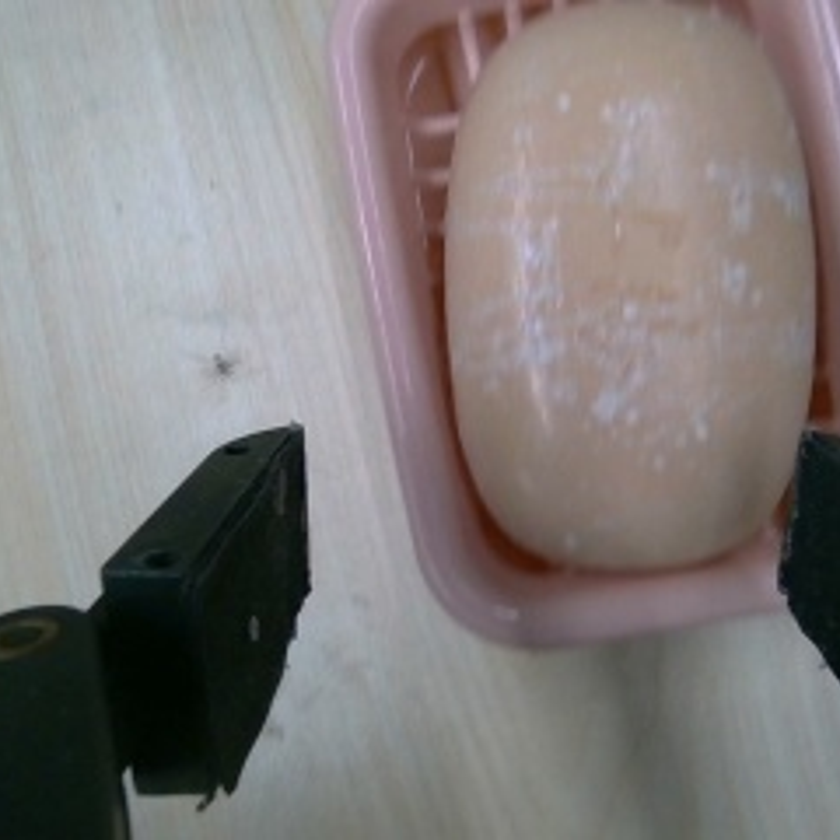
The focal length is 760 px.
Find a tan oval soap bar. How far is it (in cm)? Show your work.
Pixel: (628, 222)
Endpoints: (446, 287), (813, 287)
Apparent span = 813 − 446 = 367 px
Actual span ≈ 5.7 cm
Depth = focal length × actual span / apparent span = 760 × 5.7 / 367 = 11.8 cm
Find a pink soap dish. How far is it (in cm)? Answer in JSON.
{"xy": [414, 43], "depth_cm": 13.0}
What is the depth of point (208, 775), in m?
0.07
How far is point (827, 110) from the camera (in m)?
0.13
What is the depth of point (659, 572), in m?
0.12
